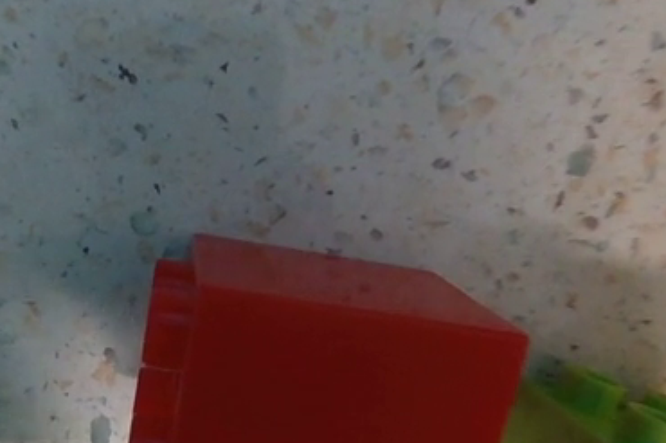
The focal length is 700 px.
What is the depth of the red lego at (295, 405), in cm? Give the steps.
Actual size ≈ 4.3 cm
Edge pixels: (137, 381), (500, 437)
Size in pixels = √((500 - 137)² + (437 - 381)²) = 367 px
Distance = focal length · actual size / size in pixels = 700 · 4.3 / 367 = 8.2 cm
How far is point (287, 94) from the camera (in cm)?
10.0
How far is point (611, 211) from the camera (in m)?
0.110
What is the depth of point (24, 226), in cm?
10.0
